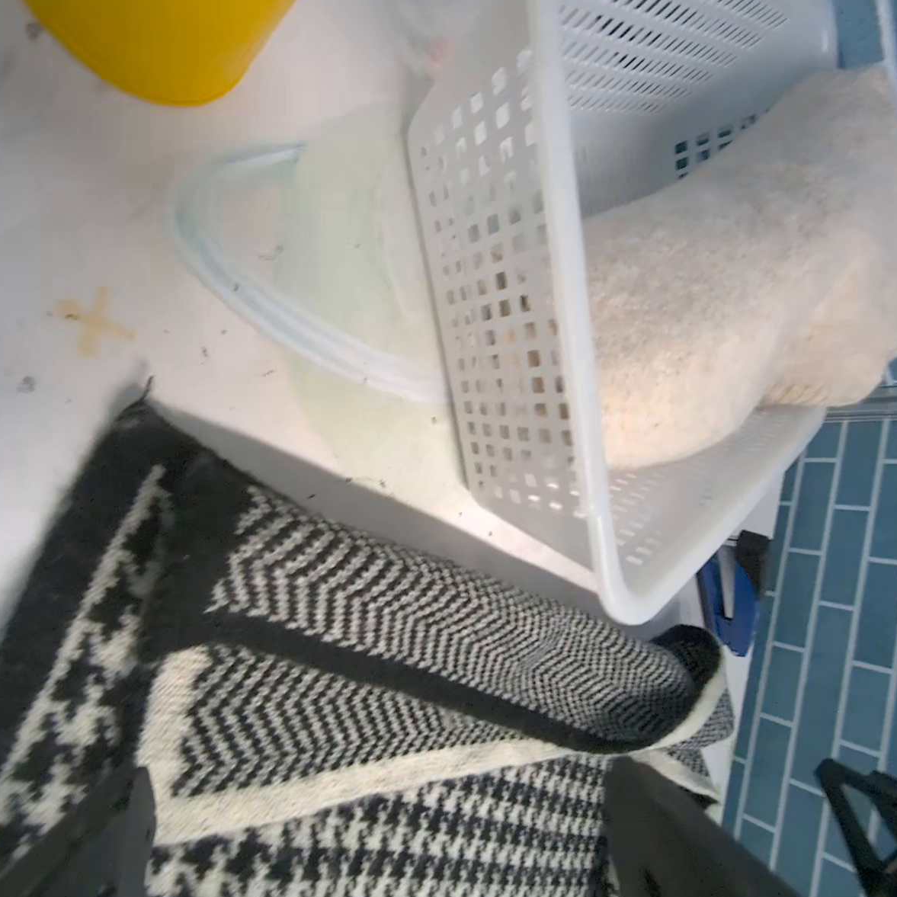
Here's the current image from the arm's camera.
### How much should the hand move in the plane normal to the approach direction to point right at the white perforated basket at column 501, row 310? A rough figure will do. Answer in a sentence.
Go 5 centimeters right and 5 centimeters up.

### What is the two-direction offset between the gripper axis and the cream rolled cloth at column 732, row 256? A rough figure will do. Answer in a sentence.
Shift 18 centimeters right and 6 centimeters up.

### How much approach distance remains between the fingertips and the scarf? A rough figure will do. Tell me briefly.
Around 12 centimeters to go.

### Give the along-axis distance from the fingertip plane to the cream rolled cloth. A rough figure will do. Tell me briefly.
Approx. 22 centimeters.

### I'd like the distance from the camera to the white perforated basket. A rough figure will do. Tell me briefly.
Roughly 21 centimeters from the viewpoint.

